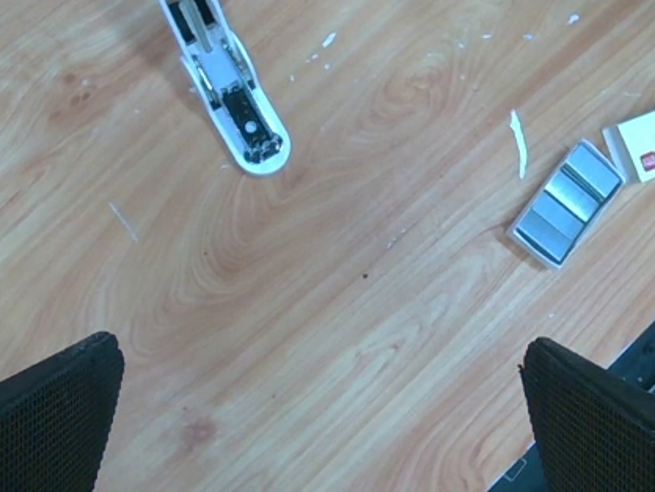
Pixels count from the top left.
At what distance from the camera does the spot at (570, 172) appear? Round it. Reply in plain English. Around 13 inches.
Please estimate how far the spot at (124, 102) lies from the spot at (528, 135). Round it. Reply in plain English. Best guess: 8 inches.
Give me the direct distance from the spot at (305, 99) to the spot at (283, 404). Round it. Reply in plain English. Just about 6 inches.
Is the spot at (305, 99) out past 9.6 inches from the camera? Yes
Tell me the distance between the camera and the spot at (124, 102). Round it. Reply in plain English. I'd say 13 inches.
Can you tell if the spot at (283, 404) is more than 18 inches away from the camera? No
